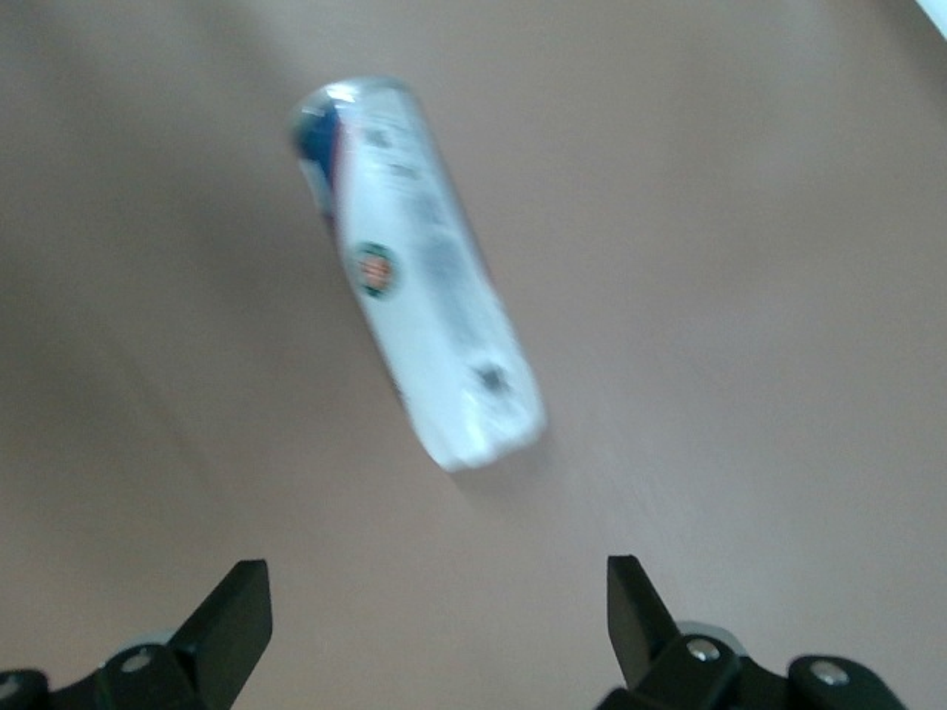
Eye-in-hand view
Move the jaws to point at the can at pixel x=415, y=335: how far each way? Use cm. left 2.3 cm; up 5.3 cm
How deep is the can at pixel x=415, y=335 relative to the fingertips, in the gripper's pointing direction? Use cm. around 17.1 cm
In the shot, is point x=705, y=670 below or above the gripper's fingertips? below
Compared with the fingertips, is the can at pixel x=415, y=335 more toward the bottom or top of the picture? top
